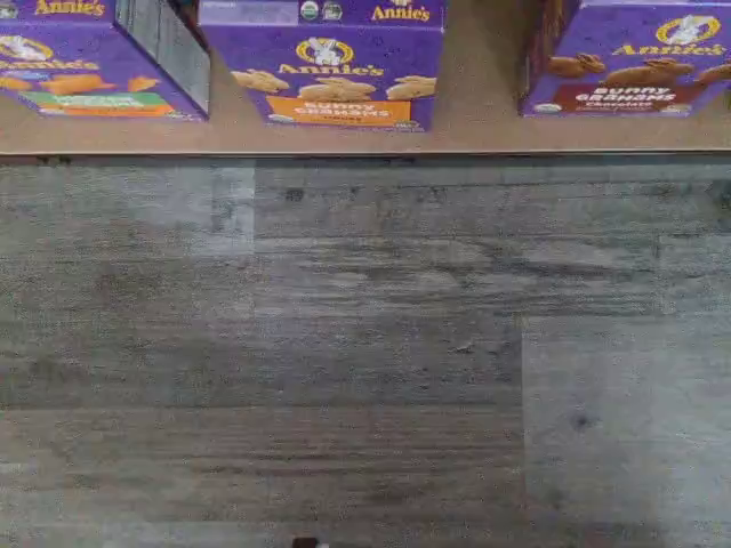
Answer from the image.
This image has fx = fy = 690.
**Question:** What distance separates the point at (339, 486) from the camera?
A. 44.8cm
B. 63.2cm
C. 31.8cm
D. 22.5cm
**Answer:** B. 63.2cm

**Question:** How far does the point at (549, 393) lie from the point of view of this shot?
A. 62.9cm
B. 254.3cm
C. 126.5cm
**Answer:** A. 62.9cm

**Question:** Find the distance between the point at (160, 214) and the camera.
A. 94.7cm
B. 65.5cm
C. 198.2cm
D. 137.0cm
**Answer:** B. 65.5cm

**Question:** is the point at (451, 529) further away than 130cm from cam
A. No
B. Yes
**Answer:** A. No

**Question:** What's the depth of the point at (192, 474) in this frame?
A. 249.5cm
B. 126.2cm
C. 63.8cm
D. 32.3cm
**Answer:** C. 63.8cm

